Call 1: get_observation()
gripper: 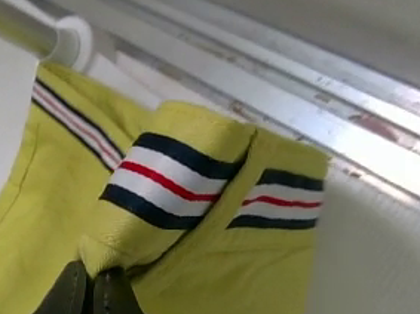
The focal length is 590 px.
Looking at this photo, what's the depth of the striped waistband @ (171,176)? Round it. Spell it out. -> Fourteen centimetres.
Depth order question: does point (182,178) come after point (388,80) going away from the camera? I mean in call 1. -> No.
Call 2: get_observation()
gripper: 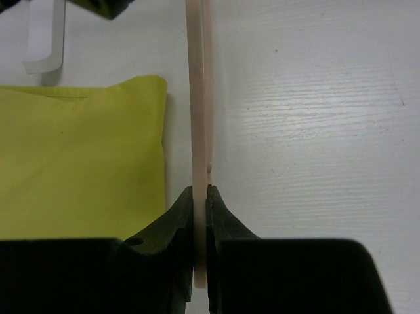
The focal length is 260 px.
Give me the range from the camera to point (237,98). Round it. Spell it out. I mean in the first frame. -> Forty centimetres.
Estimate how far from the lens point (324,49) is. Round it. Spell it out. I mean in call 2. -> Twenty-five centimetres.
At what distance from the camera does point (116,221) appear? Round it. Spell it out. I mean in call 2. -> Twenty-four centimetres.
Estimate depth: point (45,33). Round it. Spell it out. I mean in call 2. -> Twenty-nine centimetres.
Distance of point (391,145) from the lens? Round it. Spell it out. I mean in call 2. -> Twenty-three centimetres.
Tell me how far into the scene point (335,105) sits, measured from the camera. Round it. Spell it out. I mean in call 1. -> Thirty-seven centimetres.
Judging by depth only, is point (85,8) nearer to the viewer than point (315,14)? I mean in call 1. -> No.
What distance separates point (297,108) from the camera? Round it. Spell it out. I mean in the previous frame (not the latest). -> Thirty-eight centimetres.
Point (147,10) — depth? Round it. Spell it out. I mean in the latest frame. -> Twenty-nine centimetres.
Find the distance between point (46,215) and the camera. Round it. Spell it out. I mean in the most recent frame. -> Twenty-five centimetres.
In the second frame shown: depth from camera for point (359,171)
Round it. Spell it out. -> Twenty-three centimetres.
